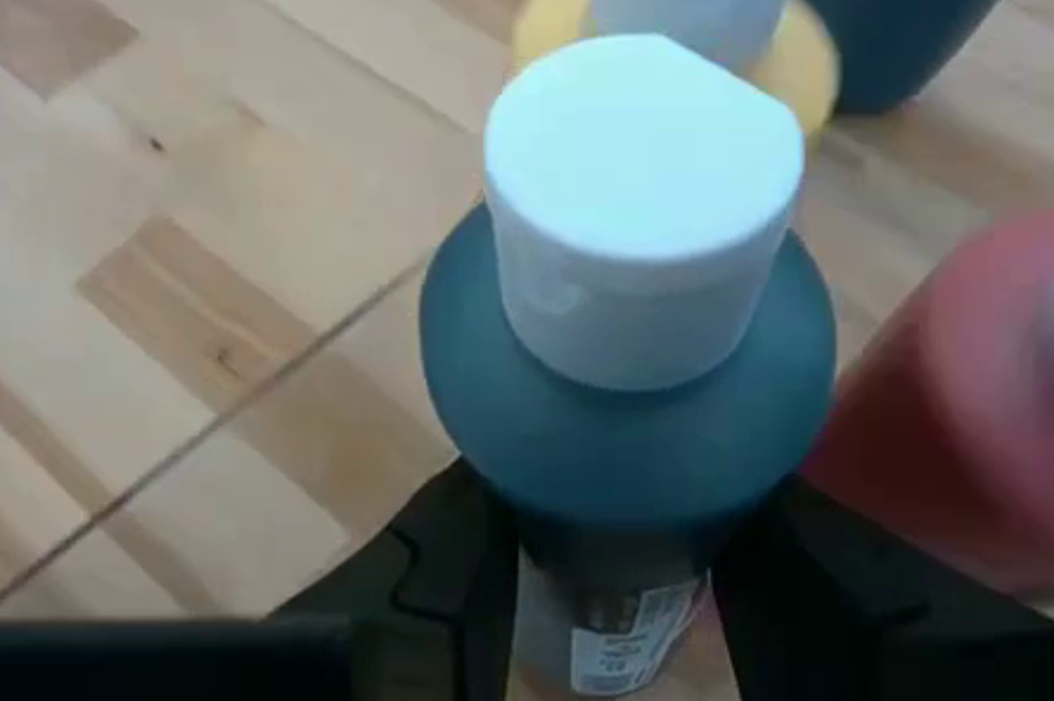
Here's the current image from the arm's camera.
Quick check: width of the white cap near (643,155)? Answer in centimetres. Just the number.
2.3
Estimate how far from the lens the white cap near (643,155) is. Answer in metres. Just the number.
0.062
